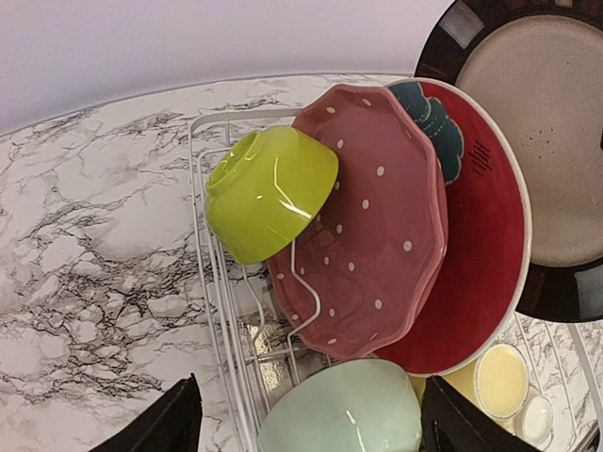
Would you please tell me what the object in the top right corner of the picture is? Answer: It is a round, pan-like object with a wide black rim and a pale greyish-beige centre.
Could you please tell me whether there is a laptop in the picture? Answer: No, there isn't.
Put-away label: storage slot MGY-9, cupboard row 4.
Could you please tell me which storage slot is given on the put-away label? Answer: The storage slot is MGY-9.
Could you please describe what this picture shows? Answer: A wire dish rack on a marble-patterned surface holds colourful bowls, plates and other dishes, with the dark tips of a gripper at the bottom edge.
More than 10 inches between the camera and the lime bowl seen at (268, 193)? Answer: No.
